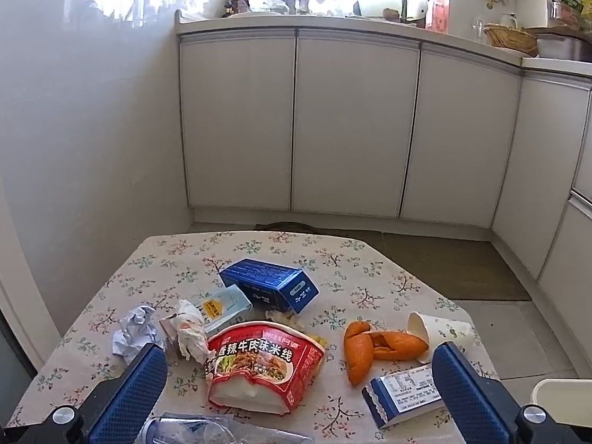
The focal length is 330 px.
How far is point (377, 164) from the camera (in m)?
1.076
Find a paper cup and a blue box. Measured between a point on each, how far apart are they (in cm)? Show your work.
Paper cup: pixel (435, 330), depth ~ 38.2 cm
Blue box: pixel (285, 289), depth ~ 41.3 cm
Difference across the image ~ 19.6 cm
Depth difference = 41.3 - 38.2 = 3.1 cm
Distance = sqrt(difference across the image**2 + depth difference**2) = sqrt(19.6**2 + 3.1**2) = 19.8 cm
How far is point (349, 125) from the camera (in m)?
1.012
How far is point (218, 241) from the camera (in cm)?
60.8
